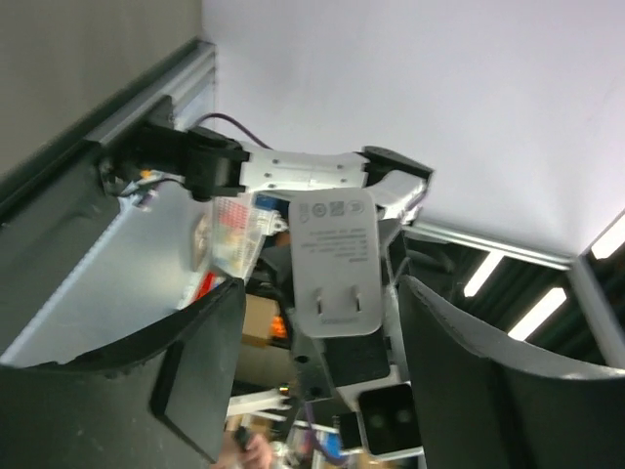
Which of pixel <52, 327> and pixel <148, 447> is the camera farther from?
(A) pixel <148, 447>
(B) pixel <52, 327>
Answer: B
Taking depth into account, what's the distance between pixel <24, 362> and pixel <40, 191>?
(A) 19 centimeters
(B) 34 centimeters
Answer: A
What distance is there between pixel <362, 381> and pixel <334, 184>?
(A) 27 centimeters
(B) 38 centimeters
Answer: B
